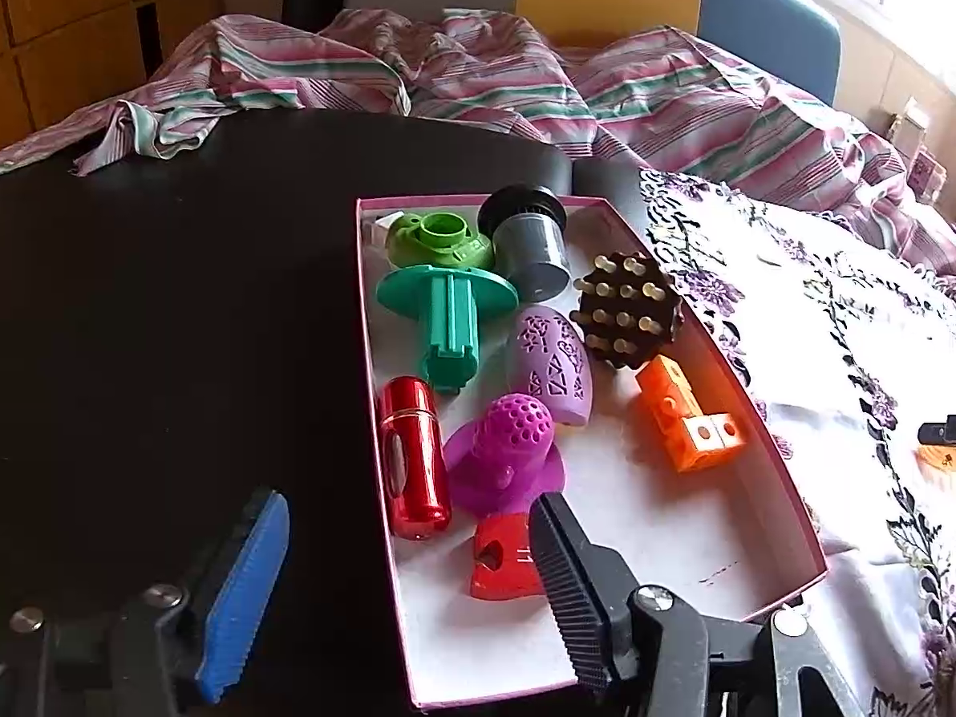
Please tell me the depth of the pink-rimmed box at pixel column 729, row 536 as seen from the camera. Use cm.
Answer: 19.1 cm
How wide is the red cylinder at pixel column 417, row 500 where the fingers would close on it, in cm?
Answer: 2.5 cm
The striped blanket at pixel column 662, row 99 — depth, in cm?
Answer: 61.4 cm
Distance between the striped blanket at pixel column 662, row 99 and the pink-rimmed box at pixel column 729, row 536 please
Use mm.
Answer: 704 mm
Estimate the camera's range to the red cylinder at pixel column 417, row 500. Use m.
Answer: 0.185 m
